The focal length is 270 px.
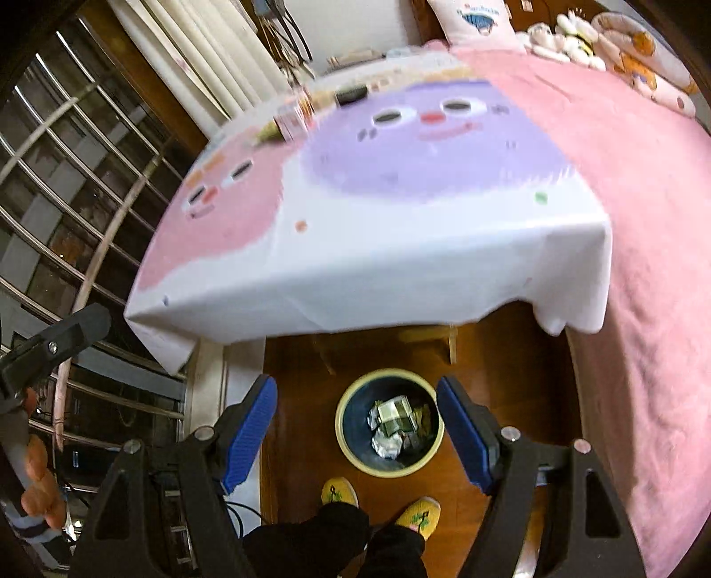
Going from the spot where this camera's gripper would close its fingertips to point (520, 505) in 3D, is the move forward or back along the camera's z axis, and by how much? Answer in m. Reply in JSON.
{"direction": "back", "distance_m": 0.087}

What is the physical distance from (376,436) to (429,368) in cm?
26.7

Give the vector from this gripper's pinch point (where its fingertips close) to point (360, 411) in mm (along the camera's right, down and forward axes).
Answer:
(9, 243, 550)

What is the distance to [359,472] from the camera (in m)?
0.731

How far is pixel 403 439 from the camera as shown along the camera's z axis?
65.3 cm

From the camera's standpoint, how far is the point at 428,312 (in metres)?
0.295

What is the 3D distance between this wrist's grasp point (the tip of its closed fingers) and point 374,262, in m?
0.119

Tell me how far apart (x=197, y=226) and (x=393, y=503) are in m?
0.856

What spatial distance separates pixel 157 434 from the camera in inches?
21.11

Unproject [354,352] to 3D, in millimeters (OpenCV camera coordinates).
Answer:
(-7, 156, 904)

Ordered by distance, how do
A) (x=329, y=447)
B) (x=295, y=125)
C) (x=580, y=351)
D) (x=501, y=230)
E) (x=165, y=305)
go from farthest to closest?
(x=329, y=447) > (x=580, y=351) > (x=295, y=125) > (x=165, y=305) > (x=501, y=230)

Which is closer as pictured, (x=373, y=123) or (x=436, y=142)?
(x=436, y=142)

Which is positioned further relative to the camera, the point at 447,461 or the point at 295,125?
the point at 447,461

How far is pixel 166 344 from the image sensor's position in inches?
16.18

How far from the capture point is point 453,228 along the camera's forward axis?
0.663 ft

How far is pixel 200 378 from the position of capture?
66.9cm

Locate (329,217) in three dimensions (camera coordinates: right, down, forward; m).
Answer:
(-0.027, -0.086, 0.253)

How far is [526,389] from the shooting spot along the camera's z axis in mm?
674

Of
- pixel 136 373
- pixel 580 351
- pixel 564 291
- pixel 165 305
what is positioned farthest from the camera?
pixel 136 373

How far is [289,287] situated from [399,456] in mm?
598

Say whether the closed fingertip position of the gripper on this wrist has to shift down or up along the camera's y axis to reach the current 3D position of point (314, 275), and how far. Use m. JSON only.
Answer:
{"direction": "up", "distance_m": 0.064}

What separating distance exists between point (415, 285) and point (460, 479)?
694 mm

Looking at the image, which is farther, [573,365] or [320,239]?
[573,365]

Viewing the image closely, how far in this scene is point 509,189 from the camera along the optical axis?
0.200m

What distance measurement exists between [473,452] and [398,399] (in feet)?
2.084

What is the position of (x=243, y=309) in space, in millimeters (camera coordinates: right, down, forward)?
(-131, 4, 296)

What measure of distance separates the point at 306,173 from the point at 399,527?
82.3 centimetres
